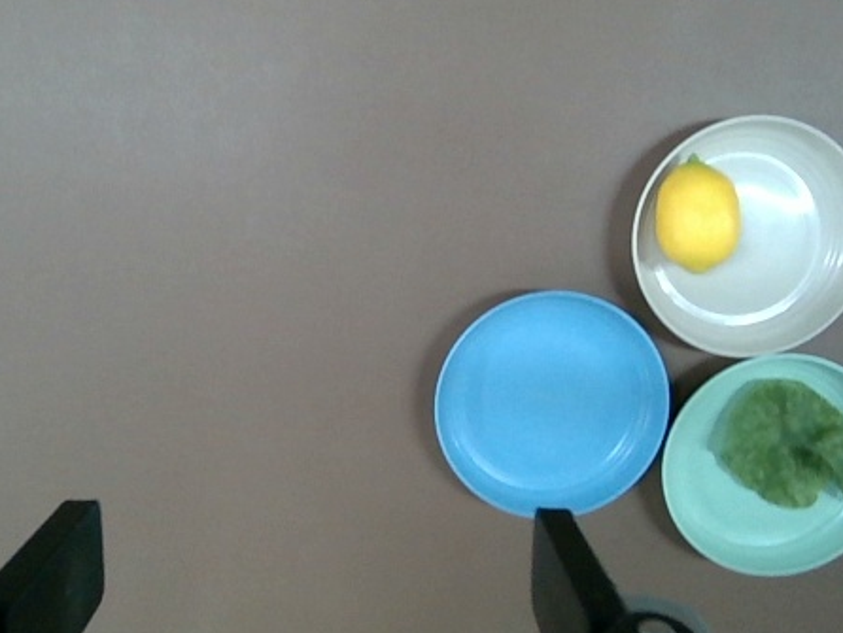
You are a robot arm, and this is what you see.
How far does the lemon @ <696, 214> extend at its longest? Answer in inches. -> About 3.4 in.
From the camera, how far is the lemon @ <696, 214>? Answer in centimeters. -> About 55.1 cm.
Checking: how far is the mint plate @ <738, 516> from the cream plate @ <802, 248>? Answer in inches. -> About 9.6 in.
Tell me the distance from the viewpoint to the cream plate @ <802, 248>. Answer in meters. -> About 0.613 m.
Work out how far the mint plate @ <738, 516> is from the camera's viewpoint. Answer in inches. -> About 25.5 in.
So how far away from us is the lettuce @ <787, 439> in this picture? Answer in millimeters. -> About 621 mm.
